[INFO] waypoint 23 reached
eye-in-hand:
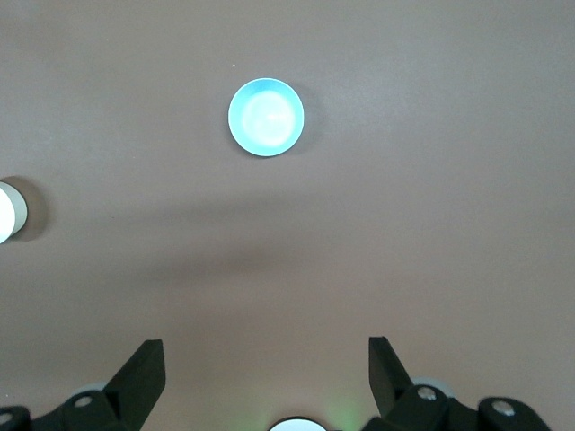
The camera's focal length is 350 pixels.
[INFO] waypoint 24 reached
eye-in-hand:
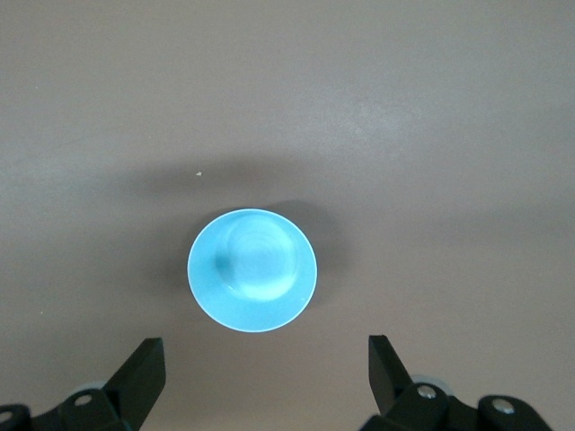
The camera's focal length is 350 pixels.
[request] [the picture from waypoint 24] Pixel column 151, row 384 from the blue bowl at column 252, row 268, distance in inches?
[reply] 9 in.
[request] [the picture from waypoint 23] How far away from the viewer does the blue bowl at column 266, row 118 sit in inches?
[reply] 23 in.
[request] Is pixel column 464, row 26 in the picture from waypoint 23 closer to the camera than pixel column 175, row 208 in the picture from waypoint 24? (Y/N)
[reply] N.
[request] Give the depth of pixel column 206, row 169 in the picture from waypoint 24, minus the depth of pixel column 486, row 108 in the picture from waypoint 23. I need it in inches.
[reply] -9 in.
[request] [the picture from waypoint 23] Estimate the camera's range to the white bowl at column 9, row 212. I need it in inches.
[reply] 23 in.
